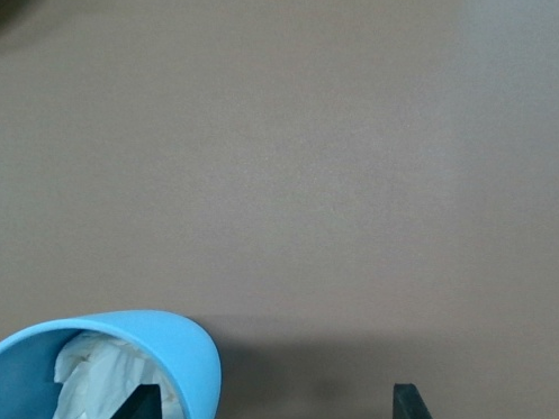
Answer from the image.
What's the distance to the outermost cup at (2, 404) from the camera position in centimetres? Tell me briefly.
Depth: 15.6 cm.
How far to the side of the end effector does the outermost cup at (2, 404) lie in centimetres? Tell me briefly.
About 9.9 cm left.
